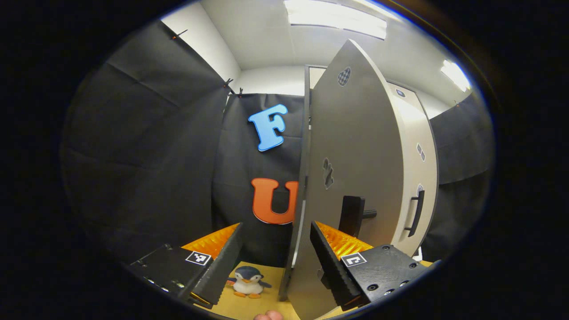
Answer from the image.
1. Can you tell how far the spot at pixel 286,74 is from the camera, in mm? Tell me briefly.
In camera coordinates, the spot at pixel 286,74 has a depth of 1428 mm.
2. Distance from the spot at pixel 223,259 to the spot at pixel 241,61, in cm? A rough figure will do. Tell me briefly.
Between the spot at pixel 241,61 and the spot at pixel 223,259, the distance is 208 cm.
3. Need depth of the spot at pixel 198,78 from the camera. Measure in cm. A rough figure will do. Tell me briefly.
Along the camera's viewing axis, the spot at pixel 198,78 is 52 cm out.
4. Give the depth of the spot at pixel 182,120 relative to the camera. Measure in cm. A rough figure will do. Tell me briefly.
The camera is separated from the spot at pixel 182,120 by 50 cm.
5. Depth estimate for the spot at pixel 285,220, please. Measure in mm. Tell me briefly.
The estimated depth of the spot at pixel 285,220 from the camera is 751 mm.
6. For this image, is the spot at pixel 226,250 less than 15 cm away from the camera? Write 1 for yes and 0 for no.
1
